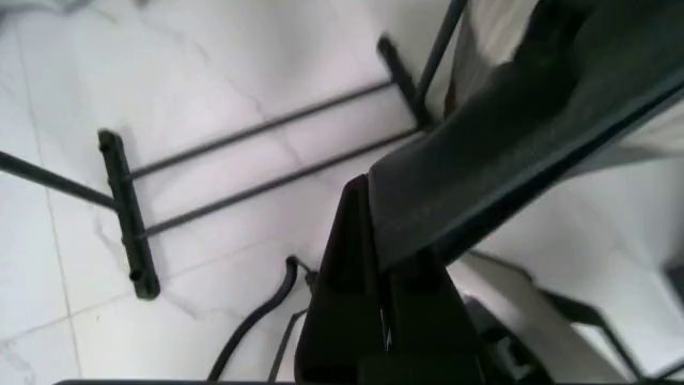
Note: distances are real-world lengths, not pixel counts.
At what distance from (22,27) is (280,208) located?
0.855 metres

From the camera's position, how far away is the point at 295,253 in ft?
2.525

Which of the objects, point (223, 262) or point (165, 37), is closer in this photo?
point (223, 262)

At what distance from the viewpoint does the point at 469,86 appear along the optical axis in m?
0.624

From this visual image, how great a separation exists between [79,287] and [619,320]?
1168 mm

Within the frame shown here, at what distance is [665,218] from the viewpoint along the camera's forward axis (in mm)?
817

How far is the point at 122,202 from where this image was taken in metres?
0.745

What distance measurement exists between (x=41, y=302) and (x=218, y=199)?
41.6 centimetres

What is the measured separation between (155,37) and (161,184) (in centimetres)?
41.8

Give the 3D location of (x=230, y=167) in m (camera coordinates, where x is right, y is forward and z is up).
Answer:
(-0.257, 0.819, 0.061)

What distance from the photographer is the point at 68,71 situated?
889mm

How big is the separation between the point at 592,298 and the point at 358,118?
668 millimetres

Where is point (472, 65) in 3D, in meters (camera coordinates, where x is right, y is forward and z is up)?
(0.226, 0.590, 0.216)

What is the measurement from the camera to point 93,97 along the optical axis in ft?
2.849

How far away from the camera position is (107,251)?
0.759m

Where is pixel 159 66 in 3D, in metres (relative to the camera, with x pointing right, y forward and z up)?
(-0.466, 0.898, 0.327)

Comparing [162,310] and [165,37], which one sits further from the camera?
[165,37]

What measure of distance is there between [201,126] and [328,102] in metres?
0.317

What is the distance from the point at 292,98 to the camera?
2.881 ft

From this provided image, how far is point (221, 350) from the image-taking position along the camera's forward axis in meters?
0.710
